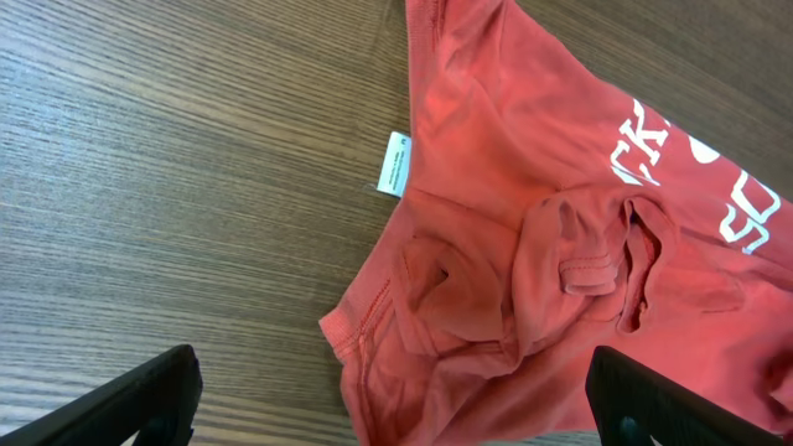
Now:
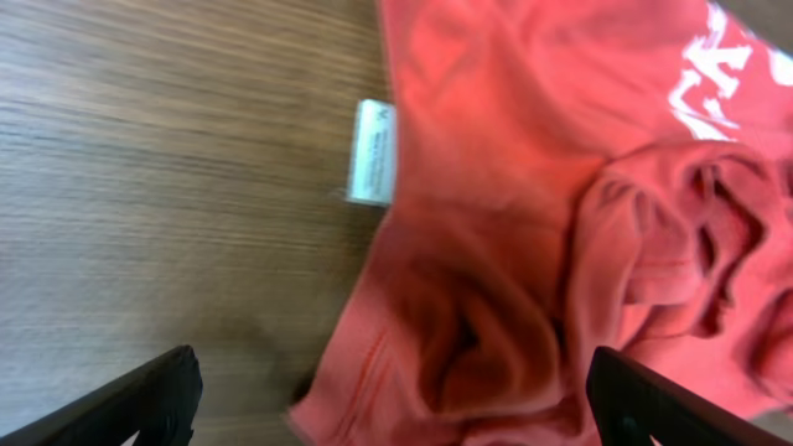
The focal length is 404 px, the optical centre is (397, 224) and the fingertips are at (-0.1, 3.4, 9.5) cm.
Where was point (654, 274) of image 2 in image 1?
[579, 264]
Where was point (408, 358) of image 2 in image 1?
[402, 291]
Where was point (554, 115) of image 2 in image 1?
[517, 156]
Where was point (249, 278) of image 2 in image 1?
[305, 234]
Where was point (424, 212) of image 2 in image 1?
[423, 202]
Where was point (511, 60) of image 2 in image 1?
[488, 118]
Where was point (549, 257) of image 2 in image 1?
[505, 245]
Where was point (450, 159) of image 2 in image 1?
[443, 172]
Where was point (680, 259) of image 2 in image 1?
[597, 255]
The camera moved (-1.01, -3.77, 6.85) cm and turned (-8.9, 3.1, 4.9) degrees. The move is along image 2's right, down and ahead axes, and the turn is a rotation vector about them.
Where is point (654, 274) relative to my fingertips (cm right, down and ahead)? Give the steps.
Match in image 1: (579, 264)
Lens distortion: small
With the camera's turn undone = (579, 264) rotated by (8.9, -3.1, -4.9) degrees = (553, 187)
Shift in x = 553 - 654 = -101 px
Pixels from centre = 553 - 397 = 156 px
Depth = (focal length * move right - pixels from centre * move ahead) / shift = (404 * (-1.01) - 156 * 6.85) / (-101) = (-408.04 - 1068.6) / (-101) = -1476.64 / (-101) = 14.6 cm
Right of the camera: about 9.4 cm
Down from the camera: about 1.9 cm
Offset = (right, down, depth) - fingertips = (9.4, 1.9, 14.6) - (-0.1, 3.4, 9.5) = (9.5, -1.5, 5.1) cm
If I closed now, would that point be between the fingertips? no
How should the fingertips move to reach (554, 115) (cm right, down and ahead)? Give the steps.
Match in image 1: (517, 156)
Lens distortion: small
With the camera's turn undone = (517, 156) rotated by (8.9, -3.1, -4.9) degrees = (489, 81)
Shift in x = 489 - 554 = -65 px
Pixels from centre = 489 - 397 = 92 px
Depth = (focal length * move right - pixels from centre * move ahead) / shift = (404 * (-1.01) - 92 * 6.85) / (-65) = (-408.04 - 630.2) / (-65) = -1038.24 / (-65) = 16.0 cm
Right of the camera = (x - centre x) * depth / focal length = (554 - 397) * 16.0 / 404 = 6.2 cm
Down from the camera = (y - centre y) * depth / focal length = (115 - 224) * 16.0 / 404 = -4.3 cm
Offset = (right, down, depth) - fingertips = (6.2, -4.3, 16.0) - (-0.1, 3.4, 9.5) = (6.3, -7.7, 6.5) cm
If I closed now, would that point be between the fingertips? no
